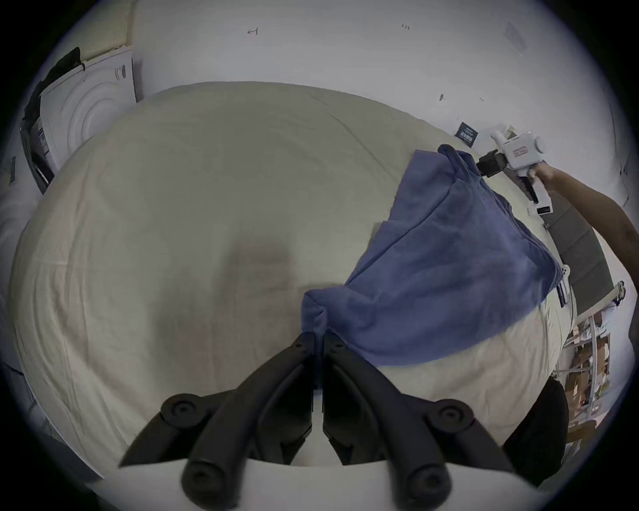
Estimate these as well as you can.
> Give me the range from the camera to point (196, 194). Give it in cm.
15 centimetres.
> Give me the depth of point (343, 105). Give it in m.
0.42 metres.
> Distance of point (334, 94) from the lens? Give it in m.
0.54 metres.
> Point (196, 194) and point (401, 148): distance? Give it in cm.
35 centimetres.
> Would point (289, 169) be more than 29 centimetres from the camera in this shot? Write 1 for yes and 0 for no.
0
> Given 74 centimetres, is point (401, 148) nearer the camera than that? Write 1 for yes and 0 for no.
1
